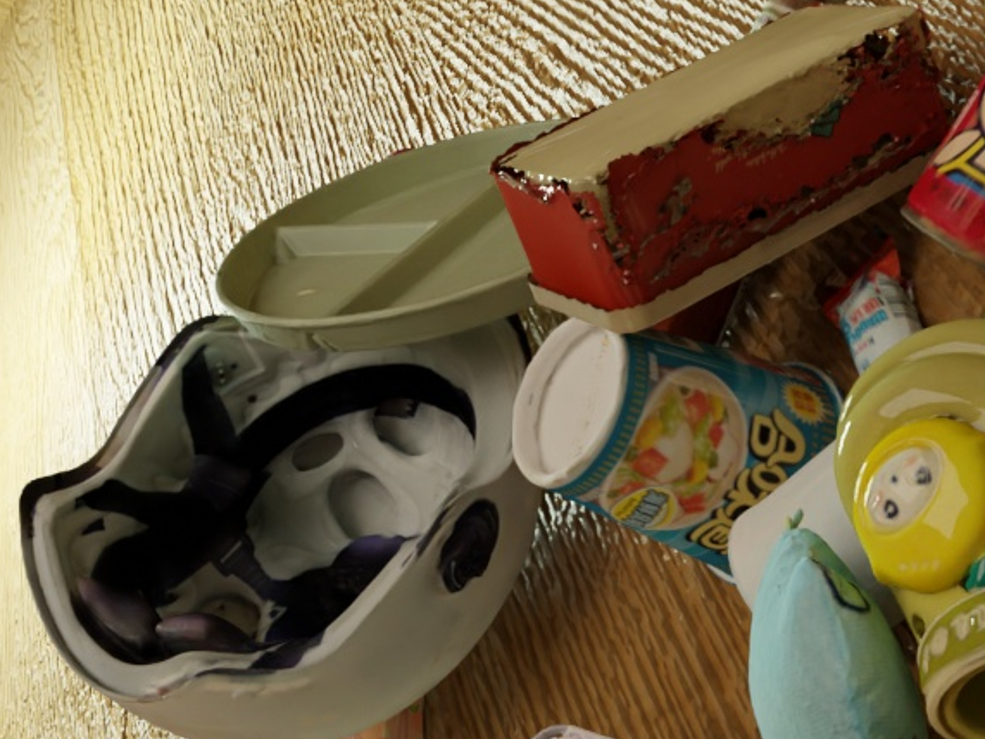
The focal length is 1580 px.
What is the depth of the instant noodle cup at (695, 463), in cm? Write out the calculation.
Opposite edges: (532, 359), (787, 480)
Actual size ≈ 11.2 cm
Size in pixels = √((787 − 532)² + (480 − 359)²) = 282 px
Depth = focal length × actual size / size in pixels = 1580 × 11.2 / 282 = 62.8 cm
